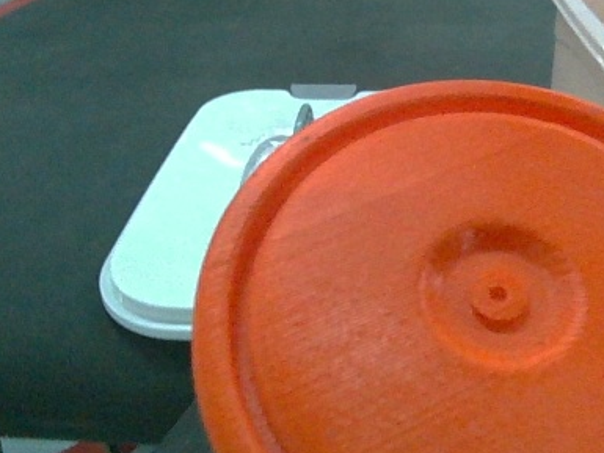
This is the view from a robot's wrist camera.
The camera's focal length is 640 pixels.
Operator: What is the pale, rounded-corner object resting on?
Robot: the dark surface
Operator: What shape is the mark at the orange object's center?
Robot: circle
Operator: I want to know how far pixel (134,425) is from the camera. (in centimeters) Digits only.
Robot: 38
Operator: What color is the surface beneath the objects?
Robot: black
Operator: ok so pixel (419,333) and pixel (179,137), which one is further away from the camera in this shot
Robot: pixel (179,137)
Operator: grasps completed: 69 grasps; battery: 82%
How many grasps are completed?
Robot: 69 grasps
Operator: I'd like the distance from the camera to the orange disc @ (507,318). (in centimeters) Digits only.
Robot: 6
